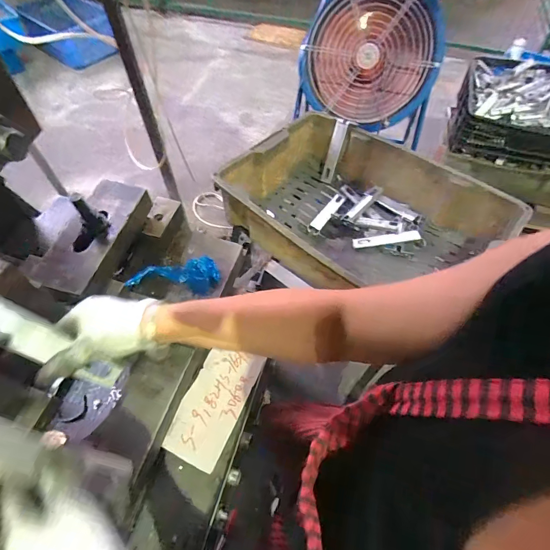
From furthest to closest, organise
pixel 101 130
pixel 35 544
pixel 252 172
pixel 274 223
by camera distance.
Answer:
1. pixel 101 130
2. pixel 252 172
3. pixel 274 223
4. pixel 35 544

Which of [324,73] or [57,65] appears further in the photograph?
[57,65]

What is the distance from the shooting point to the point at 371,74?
3.911 feet

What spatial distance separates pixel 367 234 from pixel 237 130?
135.6cm

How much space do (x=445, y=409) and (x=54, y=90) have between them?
271.7 centimetres

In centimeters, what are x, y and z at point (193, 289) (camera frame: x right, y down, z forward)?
(-13.3, 2.5, 58.0)

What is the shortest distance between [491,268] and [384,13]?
1.184 m

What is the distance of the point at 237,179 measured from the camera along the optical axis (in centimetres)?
84.7

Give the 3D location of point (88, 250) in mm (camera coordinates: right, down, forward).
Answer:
(-265, -35, 503)

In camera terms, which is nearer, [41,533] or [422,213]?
[41,533]

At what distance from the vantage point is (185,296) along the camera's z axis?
578 millimetres

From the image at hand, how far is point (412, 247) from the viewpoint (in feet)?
2.780

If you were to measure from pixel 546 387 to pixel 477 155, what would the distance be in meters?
1.657

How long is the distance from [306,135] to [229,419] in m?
0.721

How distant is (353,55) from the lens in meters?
1.154

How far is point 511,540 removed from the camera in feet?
0.490

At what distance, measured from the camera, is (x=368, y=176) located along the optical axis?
0.919 m

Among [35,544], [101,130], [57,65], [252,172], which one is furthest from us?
[57,65]

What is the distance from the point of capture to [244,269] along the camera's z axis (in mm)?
1523

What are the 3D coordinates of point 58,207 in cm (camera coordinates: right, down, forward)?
(-41.5, -12.9, 67.9)

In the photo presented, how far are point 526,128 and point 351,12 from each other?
0.836 meters

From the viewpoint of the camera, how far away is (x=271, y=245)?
31.63 inches

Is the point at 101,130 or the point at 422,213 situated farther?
the point at 101,130
